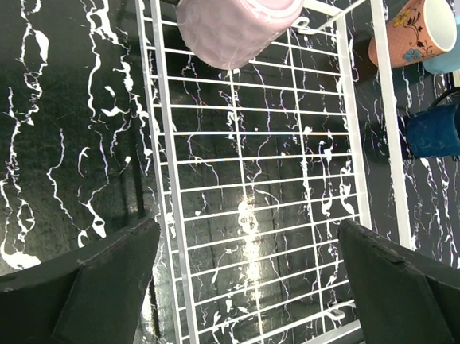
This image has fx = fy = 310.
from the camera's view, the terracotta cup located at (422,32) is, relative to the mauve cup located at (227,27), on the right.
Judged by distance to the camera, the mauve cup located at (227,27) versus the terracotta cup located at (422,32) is closer.
